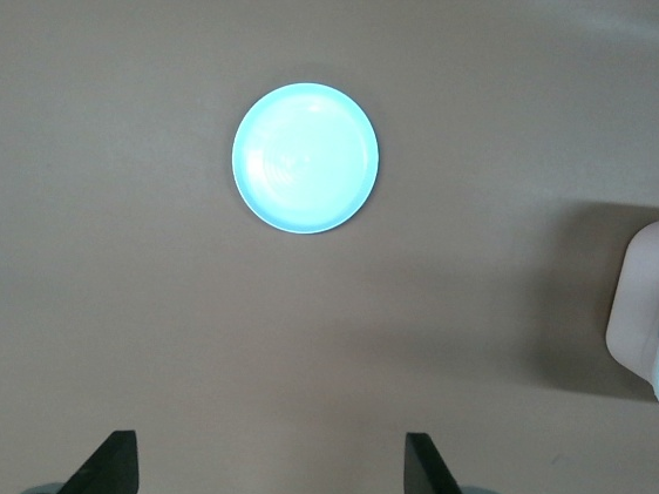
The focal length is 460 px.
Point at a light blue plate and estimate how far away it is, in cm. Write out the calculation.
Location: (304, 146)
Endpoints: (305, 83), (305, 232)
Apparent span = 232 - 83 = 149 px
Physical span ≈ 18.6 cm
Distance = focal length · physical span / apparent span = 460 · 18.6 / 149 = 57.4 cm
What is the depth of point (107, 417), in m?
0.673
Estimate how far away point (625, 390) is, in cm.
62.2
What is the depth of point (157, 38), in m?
0.578
